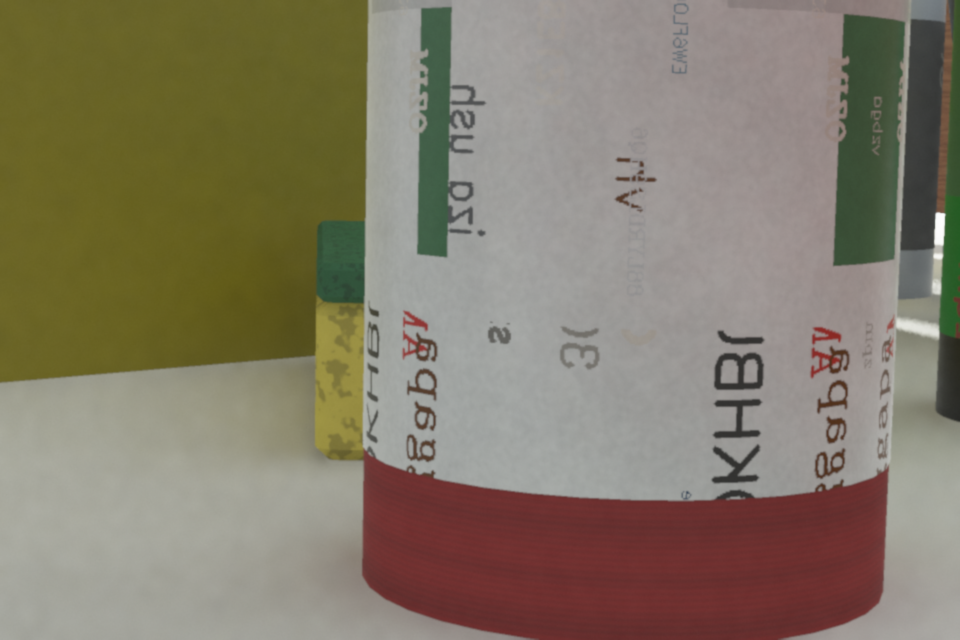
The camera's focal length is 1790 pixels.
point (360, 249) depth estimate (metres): 0.299
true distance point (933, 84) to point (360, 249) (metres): 0.302
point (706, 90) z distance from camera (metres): 0.174
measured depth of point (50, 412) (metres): 0.313
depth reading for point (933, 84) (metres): 0.549
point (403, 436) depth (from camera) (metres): 0.190
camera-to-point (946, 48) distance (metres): 5.523
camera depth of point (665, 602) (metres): 0.179
